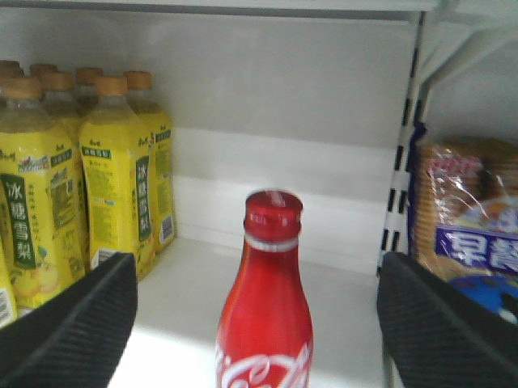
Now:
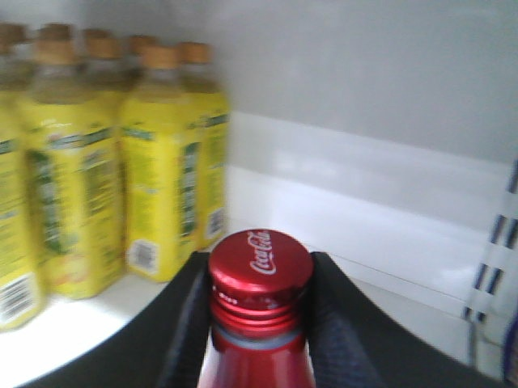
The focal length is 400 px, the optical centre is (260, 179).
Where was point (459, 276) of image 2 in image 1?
[370, 242]
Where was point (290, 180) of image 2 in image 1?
[229, 182]
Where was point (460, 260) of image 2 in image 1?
[369, 230]
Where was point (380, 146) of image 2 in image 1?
[298, 146]
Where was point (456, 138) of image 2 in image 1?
[353, 134]
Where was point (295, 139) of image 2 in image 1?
[229, 147]
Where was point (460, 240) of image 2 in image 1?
[367, 213]
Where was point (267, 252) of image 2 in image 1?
moved
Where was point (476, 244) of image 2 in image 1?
[379, 215]
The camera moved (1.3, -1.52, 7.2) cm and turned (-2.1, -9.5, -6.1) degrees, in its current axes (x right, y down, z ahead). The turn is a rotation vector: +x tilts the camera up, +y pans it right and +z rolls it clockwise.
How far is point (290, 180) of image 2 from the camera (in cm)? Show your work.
In image 1: (229, 182)
Lens distortion: small
Without the rotation = (229, 182) rotated by (2.1, 9.5, 6.1) degrees = (296, 168)
Disparity in y = 168 - 180 = -12 px
Pixels from centre = 168 - 179 = -11 px
Depth = (focal length * move down - pixels from centre * move ahead) / disparity = (400 * (-1.52) - (-11) * 7.2) / (-12) = (-608 - (-79.2)) / (-12) = -528.8 / (-12) = 44.1 cm
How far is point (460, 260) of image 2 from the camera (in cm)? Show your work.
In image 1: (369, 230)
Lens distortion: small
Without the rotation = (369, 230) rotated by (2.1, 9.5, 6.1) degrees = (438, 233)
Disparity in y = 233 - 260 = -27 px
Pixels from centre = 233 - 179 = 54 px
Depth = (focal length * move down - pixels from centre * move ahead) / disparity = (400 * (-1.52) - 54 * 7.2) / (-27) = (-608 - 388.8) / (-27) = -996.8 / (-27) = 36.9 cm
